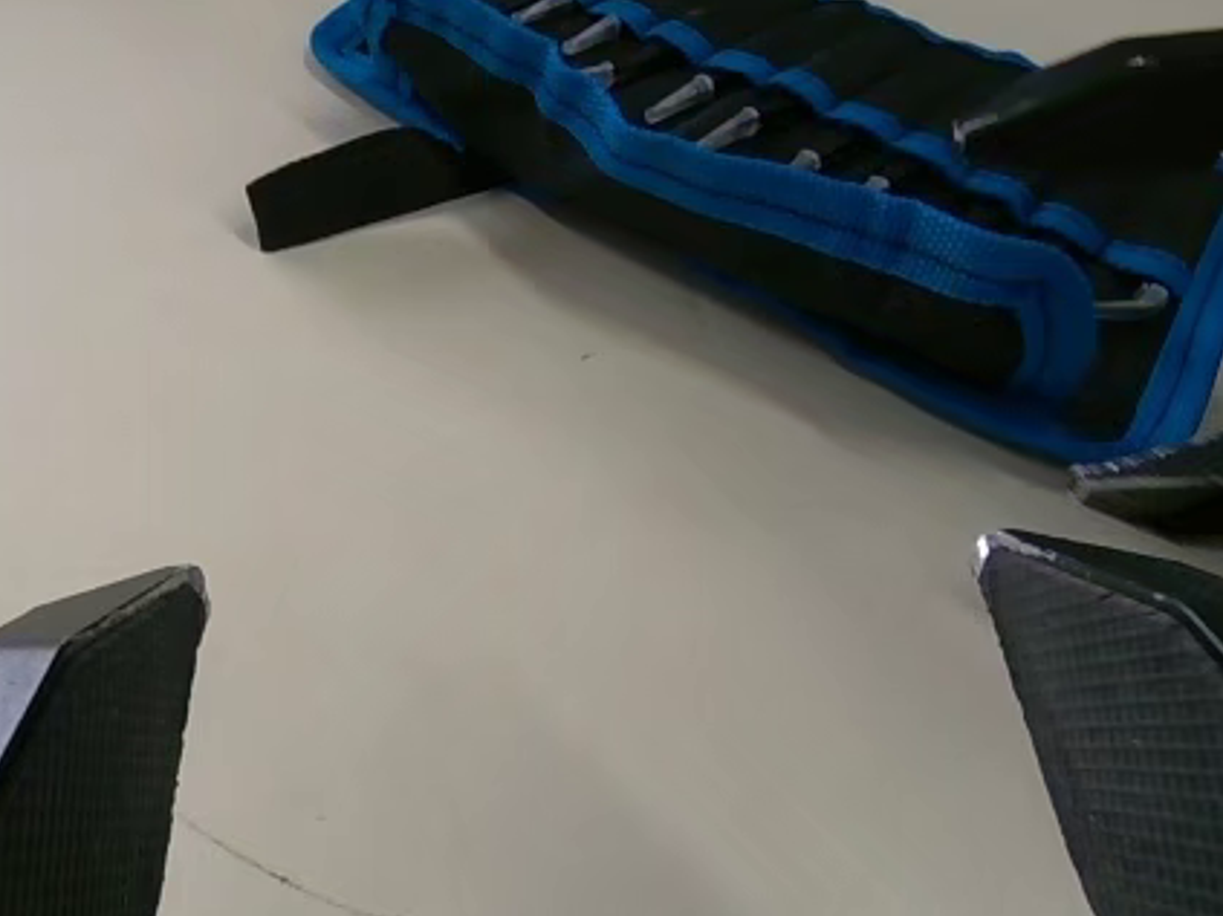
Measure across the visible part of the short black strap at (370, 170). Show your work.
Physical span ≈ 1.7 cm
Endpoints: (361, 140), (384, 217)
Span in the image = √((384 − 361)² + (217 − 140)²) = 80 px
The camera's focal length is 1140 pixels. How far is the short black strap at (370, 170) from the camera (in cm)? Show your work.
Distance from the camera = focal length × physical span ÷ span in the image = 1140 × 1.7 ÷ 80 = 24.2 cm
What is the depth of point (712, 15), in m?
0.277
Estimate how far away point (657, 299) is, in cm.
23.0
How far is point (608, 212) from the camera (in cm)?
23.1
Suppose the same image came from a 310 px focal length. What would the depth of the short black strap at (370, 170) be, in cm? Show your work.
Distance from the camera = focal length × physical span ÷ span in the image = 310 × 1.7 ÷ 80 = 6.6 cm
